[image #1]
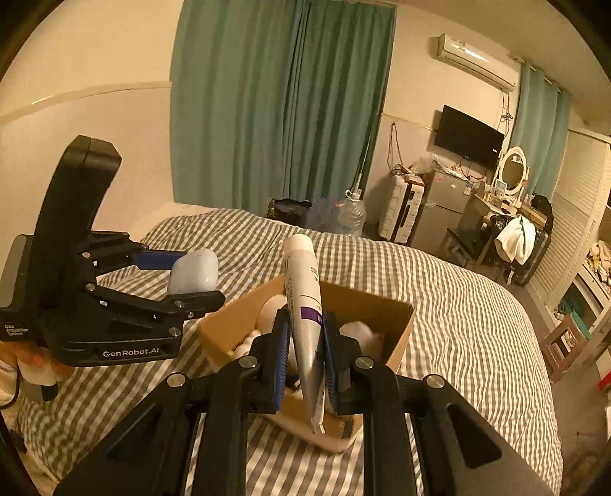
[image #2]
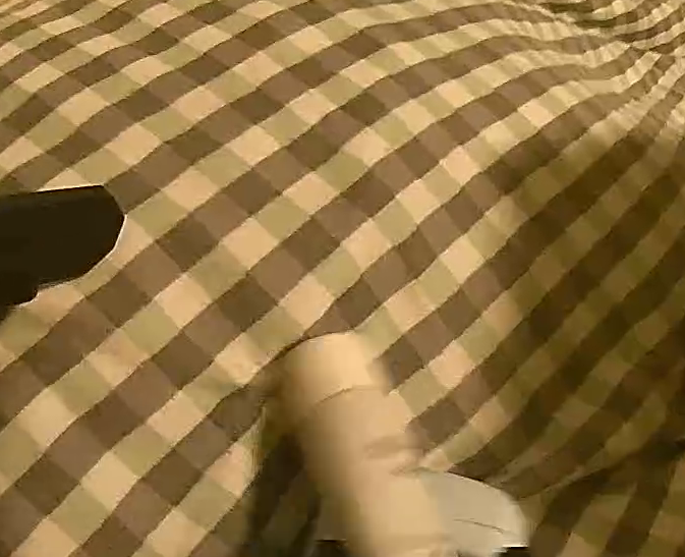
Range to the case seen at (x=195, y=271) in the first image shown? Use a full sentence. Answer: In camera coordinates, the case seen at (x=195, y=271) in the first image shown has a depth of 171 mm.
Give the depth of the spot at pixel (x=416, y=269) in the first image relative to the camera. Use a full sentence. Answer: Measured from the camera, the spot at pixel (x=416, y=269) in the first image is 568 mm away.
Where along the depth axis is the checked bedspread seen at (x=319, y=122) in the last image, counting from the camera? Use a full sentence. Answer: Seen from the camera, the checked bedspread seen at (x=319, y=122) in the last image lies at a depth of 162 mm.
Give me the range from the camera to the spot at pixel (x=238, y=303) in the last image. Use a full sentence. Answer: The spot at pixel (x=238, y=303) in the last image has a depth from the camera of 145 mm.
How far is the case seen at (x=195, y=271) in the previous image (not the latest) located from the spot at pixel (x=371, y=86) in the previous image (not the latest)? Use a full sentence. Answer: The distance separating the case seen at (x=195, y=271) in the previous image (not the latest) and the spot at pixel (x=371, y=86) in the previous image (not the latest) is roughly 2461 mm.
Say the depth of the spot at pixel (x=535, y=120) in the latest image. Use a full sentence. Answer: From where the picture was taken, the spot at pixel (x=535, y=120) in the latest image is about 191 mm away.
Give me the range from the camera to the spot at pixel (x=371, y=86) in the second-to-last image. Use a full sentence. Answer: The distance between the lens and the spot at pixel (x=371, y=86) in the second-to-last image is 1807 mm.
